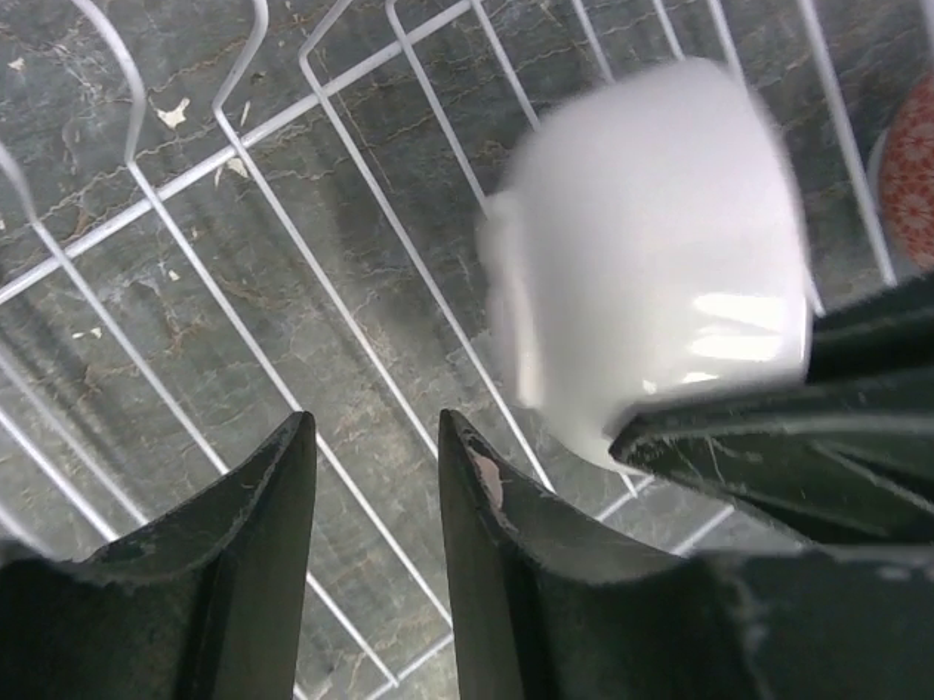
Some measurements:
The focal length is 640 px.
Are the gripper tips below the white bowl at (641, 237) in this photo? Yes.
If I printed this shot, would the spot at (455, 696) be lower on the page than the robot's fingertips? Yes.
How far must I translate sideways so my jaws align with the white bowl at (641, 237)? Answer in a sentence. To be in line with the white bowl, the fingertips should slide 2.1 in right.
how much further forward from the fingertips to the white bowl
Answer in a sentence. For the fingertips to be even with the white bowl, the arm must advance 0.6 in.
